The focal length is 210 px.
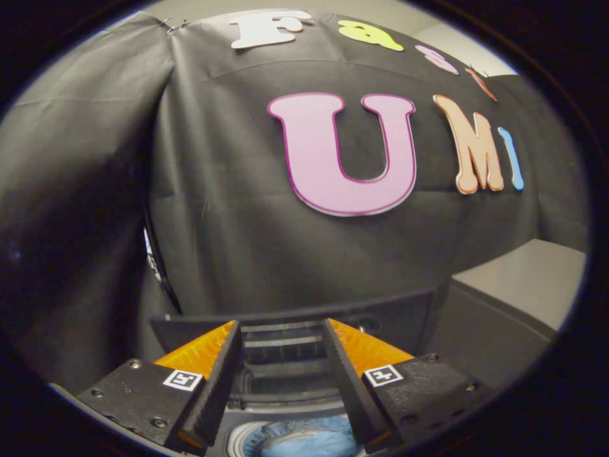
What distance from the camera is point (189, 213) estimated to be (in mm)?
339

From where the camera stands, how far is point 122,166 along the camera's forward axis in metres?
0.225

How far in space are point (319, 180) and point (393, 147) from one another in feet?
0.593

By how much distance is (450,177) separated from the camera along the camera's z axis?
39.8 centimetres

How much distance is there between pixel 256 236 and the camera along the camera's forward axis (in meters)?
0.408

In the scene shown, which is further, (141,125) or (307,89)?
(307,89)

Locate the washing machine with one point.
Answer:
(280, 357)

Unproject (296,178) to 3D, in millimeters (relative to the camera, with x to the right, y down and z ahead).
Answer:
(-14, -110, 397)

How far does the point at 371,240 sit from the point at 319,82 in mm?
408

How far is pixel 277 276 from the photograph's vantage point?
0.421 metres

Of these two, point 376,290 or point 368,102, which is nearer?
point 368,102

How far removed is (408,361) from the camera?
0.222 feet

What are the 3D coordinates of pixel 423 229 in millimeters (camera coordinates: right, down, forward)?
(272, 1, 430)

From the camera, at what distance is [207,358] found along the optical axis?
0.079 m

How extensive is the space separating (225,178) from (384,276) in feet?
1.361

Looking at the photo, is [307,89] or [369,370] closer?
[369,370]

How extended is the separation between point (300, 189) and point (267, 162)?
88mm

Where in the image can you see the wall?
(229, 209)

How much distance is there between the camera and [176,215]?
32.5cm
